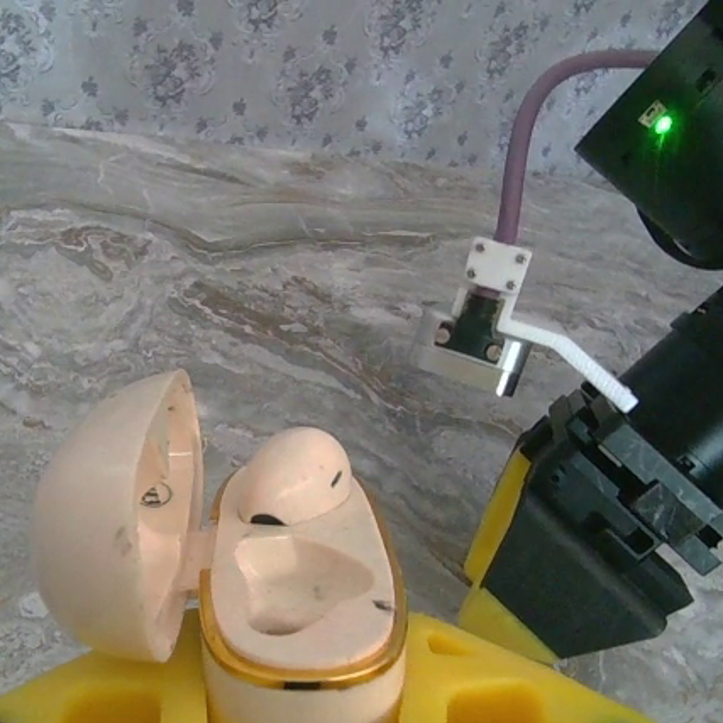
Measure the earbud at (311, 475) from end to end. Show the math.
Actual size ≈ 1.5 cm
Endpoints: (246, 475), (351, 475)
Size in pixels = 351 - 246 = 105 px
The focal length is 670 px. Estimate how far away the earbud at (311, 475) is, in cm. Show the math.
Depth = focal length × actual size / size in pixels = 670 × 1.5 / 105 = 9.6 cm
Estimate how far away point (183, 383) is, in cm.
9.7
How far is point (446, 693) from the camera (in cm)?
6.7
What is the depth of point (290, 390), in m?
0.346
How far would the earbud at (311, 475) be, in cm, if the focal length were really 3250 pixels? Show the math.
Depth = focal length × actual size / size in pixels = 3250 × 1.5 / 105 = 46.4 cm
